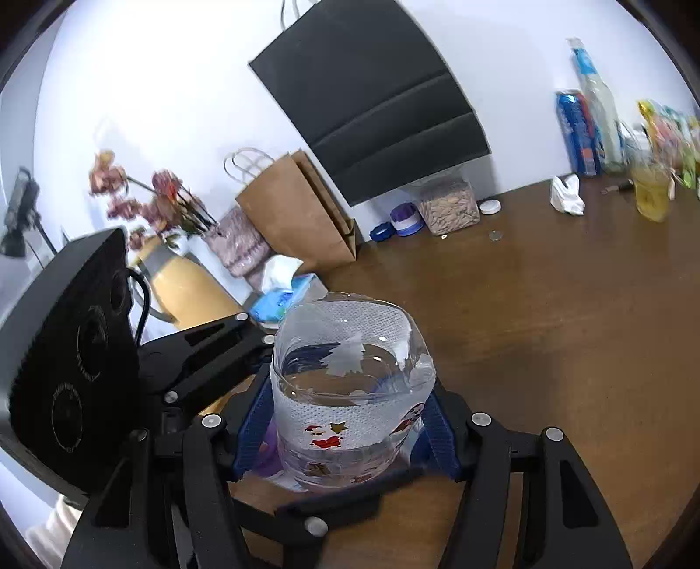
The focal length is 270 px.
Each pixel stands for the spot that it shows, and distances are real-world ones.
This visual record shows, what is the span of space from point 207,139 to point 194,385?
0.634 meters

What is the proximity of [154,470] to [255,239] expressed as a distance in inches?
24.27

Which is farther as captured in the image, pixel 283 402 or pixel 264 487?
pixel 264 487

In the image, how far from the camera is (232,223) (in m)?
0.576

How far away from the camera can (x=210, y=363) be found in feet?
0.404

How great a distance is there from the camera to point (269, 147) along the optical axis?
19.63 inches

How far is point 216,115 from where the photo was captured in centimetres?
45.5

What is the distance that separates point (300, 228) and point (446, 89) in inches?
15.69

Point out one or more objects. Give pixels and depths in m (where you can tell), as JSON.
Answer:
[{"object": "seed jar", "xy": [446, 205], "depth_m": 0.405}, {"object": "tissue pack", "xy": [280, 292], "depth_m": 0.486}, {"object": "brown paper bag", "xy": [297, 209], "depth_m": 0.532}, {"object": "crumpled tissue", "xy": [566, 197], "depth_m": 0.275}, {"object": "clear plastic cup", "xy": [350, 389]}, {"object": "wooden table", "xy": [547, 306], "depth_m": 0.232}]

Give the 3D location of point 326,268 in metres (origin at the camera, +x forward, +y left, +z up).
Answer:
(0.594, 0.047, 0.064)

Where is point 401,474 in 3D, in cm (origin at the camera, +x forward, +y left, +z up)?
(9.1, -2.2, -7.2)

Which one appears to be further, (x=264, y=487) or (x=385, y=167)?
(x=385, y=167)

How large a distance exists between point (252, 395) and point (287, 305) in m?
0.371

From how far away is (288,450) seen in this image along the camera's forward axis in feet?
0.332

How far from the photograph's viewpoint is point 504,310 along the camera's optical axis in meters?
0.267

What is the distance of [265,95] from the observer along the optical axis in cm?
41.2

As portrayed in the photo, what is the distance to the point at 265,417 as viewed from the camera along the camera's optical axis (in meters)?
0.093

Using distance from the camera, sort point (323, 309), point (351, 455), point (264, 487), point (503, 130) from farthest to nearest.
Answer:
point (503, 130)
point (264, 487)
point (323, 309)
point (351, 455)
